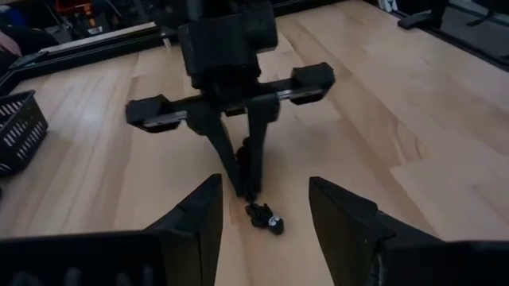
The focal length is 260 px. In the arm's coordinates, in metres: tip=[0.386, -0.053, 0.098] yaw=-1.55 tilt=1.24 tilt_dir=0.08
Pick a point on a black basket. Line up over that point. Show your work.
Black basket: pixel (24, 124)
Where the gripper would land: (298, 284)
Offset right in the image ≈ -0.313 m
Offset up in the image ≈ 0.192 m
Image right, in the arm's axes = (cos(yaw), sin(yaw)) = (cos(-1.55), sin(-1.55)) = (0.021, -1.000)
Image up, in the arm's axes = (-sin(yaw), cos(yaw)) = (1.000, 0.021)
Move = offset right × image right + offset up × image up = -0.313 × (0.021, -1.000) + 0.192 × (1.000, 0.021) = (0.185, 0.317) m
New position = tip + move = (0.386, -0.053) + (0.185, 0.317) = (0.571, 0.264) m
Length of the move = √(0.185² + 0.317²) = 0.367 m
Lined up before the move (within 0.02 m)? 0.367 ≥ 0.02, so no
